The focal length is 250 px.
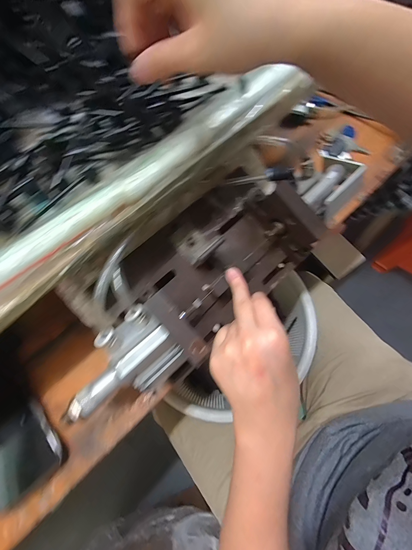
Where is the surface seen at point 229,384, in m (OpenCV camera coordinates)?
(0.020, 0.091, 0.207)

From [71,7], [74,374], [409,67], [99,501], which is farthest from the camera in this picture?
[99,501]

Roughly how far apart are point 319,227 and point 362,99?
109mm

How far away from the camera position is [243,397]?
0.664 feet

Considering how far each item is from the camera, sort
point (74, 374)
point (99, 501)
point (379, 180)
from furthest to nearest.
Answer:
point (99, 501) > point (379, 180) > point (74, 374)

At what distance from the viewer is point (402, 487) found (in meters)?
0.192

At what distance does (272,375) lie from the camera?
0.197 meters

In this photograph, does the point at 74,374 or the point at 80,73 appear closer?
the point at 80,73

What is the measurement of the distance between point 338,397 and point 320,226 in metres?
0.307

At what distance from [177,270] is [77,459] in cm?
23.3

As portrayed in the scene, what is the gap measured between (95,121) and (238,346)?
0.256 meters

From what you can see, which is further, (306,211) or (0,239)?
(306,211)

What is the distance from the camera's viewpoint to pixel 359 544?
0.632 feet

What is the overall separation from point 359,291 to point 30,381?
1.198m

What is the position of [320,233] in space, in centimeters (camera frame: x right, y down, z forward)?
(11.8, -4.3, 26.0)

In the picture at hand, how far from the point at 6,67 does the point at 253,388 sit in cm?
37.2

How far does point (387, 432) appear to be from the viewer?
307mm

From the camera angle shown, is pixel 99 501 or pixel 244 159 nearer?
pixel 244 159

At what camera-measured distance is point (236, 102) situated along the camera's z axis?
0.817ft

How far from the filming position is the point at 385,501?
0.196m

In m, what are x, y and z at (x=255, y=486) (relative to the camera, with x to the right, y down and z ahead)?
(0.040, 0.169, 0.202)

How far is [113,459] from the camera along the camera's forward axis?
2.769 ft

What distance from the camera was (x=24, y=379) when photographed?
11.68 inches
